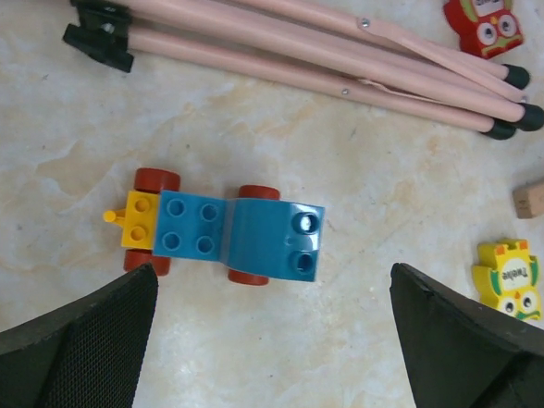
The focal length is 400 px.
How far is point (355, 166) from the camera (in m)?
0.298
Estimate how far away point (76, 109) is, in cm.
24.0
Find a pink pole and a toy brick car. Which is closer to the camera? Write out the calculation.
Pink pole: pixel (208, 18), depth ≈ 21.5 cm
Toy brick car: pixel (254, 231), depth ≈ 16.7 cm
Comparison: 16.7 < 21.5
Answer: toy brick car
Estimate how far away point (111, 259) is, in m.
0.246
